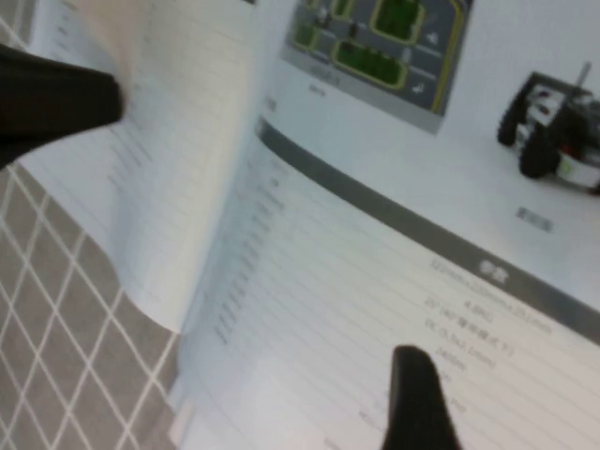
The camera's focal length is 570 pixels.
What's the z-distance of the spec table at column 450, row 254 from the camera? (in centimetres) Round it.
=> Maybe 16 cm.
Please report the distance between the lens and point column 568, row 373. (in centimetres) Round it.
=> That's 15 cm.
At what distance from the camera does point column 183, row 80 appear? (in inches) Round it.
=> Estimated at 10 in.
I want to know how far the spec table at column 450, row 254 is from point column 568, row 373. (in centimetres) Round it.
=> approx 4 cm
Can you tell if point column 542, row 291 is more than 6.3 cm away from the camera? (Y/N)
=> Y
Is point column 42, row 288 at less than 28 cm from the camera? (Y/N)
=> N
